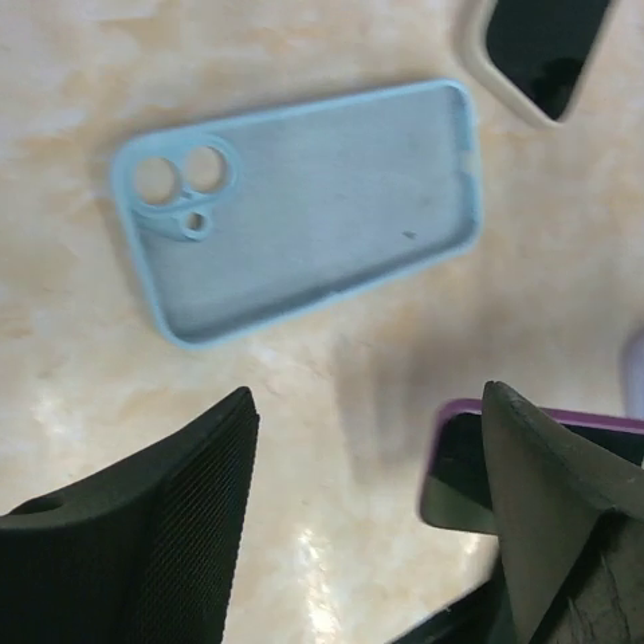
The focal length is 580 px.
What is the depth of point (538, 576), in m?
0.095
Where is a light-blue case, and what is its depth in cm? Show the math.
Position in the image: (344, 201)
Edge pixels: (284, 107), (323, 304)
Size in the image = sqrt((323 - 284)^2 + (304 - 107)^2) = 201 px
Physical size: about 7.8 cm
Distance from the camera = focal length * physical size / size in the image = 580 * 7.8 / 201 = 22.5 cm
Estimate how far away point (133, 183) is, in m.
0.195
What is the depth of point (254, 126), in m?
0.213
